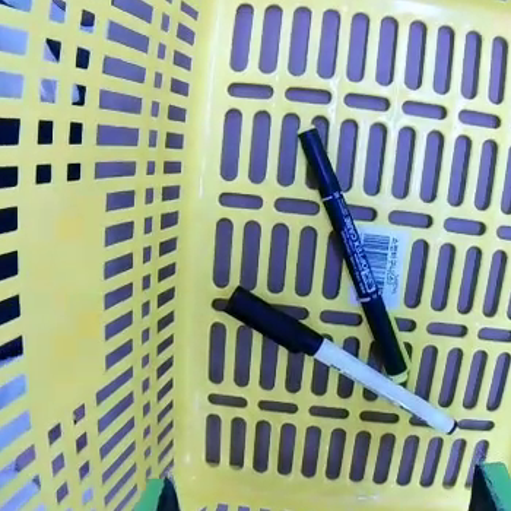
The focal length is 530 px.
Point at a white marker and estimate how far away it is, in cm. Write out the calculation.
Location: (246, 307)
Edge pixels: (231, 298), (452, 430)
Apparent span = √((452 − 231)² + (430 − 298)²) = 257 px
Physical span ≈ 13.4 cm
Depth = focal length × physical span ÷ apparent span = 530 × 13.4 ÷ 257 = 27.6 cm
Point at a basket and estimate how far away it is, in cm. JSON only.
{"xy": [70, 155], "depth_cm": 14.3}
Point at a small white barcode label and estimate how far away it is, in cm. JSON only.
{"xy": [386, 246], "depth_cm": 25.3}
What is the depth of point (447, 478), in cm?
29.4
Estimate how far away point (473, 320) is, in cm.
26.4
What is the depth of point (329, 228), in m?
0.25
